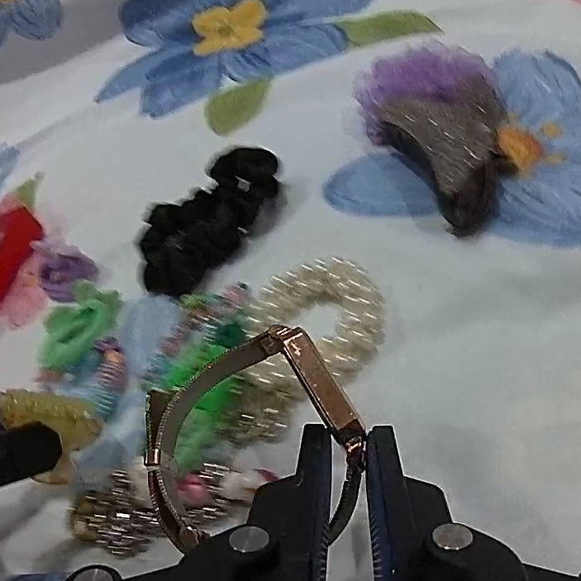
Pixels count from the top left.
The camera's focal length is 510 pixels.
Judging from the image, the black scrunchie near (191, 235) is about 0.092 m long.
